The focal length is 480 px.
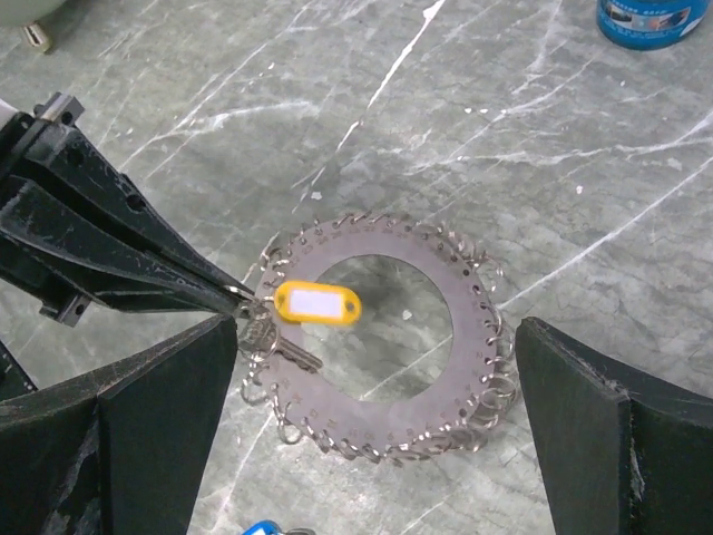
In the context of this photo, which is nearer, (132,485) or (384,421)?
(132,485)

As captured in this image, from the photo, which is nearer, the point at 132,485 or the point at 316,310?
the point at 132,485

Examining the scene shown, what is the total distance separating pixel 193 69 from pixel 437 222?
0.270 metres

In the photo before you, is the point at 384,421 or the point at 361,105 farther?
the point at 361,105

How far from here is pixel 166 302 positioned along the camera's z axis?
0.277 m

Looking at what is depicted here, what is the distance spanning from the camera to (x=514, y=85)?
1.040 ft

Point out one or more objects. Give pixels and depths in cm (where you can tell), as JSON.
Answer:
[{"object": "yellow-tagged key", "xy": [315, 302], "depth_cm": 26.3}, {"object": "round blue jar", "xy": [643, 17]}]

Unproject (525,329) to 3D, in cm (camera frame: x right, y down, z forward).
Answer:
(4.8, 1.8, 13.5)

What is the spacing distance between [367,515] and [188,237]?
0.241m

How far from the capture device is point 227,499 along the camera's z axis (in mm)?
322

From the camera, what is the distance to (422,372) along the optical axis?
0.294 metres

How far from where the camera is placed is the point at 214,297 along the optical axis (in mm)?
260

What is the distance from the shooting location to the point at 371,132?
350 millimetres

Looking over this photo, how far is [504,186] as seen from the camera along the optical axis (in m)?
0.303

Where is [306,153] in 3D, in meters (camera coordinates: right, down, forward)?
(-0.036, -0.086, 0.366)

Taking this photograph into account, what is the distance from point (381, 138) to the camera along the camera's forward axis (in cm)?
34.5

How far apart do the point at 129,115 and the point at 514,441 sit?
1.366ft

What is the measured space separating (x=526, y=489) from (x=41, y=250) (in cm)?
26.7
